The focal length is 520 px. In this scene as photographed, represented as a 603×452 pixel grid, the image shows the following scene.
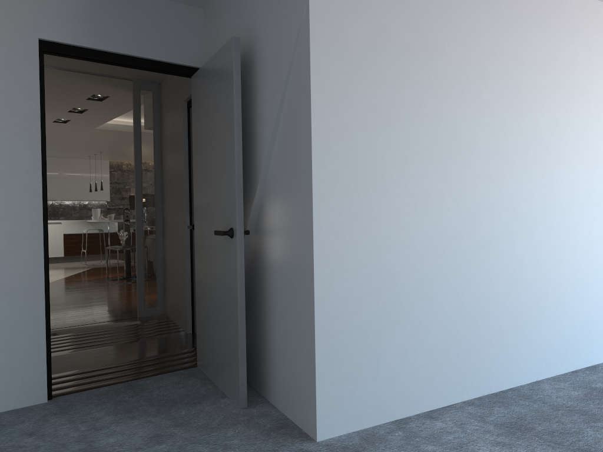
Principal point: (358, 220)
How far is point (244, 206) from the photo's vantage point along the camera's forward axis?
3.08 metres

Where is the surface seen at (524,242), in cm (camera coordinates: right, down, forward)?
(101, 13, 317)

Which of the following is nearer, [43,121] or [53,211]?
[43,121]

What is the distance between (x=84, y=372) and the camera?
3.56 meters

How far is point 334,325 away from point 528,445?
1.03 metres

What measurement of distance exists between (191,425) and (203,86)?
2.04m

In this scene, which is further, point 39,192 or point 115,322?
point 115,322

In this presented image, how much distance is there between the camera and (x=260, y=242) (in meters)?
3.01

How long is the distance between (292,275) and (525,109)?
1.75 m

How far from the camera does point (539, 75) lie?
10.6 feet

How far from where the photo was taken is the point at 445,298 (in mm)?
2830

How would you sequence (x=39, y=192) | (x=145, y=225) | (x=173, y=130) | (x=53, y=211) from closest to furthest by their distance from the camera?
(x=39, y=192)
(x=173, y=130)
(x=145, y=225)
(x=53, y=211)

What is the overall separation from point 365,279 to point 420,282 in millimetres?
345

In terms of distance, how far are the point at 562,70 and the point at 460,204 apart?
4.09ft

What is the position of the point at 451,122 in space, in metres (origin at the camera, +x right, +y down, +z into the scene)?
(0.52, -0.54, 2.85)

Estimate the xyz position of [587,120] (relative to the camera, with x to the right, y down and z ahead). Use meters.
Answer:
(1.55, -0.67, 3.50)

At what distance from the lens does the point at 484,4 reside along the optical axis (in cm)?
298

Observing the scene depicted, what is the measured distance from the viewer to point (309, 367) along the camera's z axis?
97.1 inches

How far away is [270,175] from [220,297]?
0.83 m

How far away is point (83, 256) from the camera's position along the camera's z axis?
40.9ft

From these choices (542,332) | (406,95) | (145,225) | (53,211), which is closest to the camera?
(406,95)

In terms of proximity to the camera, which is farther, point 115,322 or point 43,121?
point 115,322

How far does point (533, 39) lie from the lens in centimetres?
320
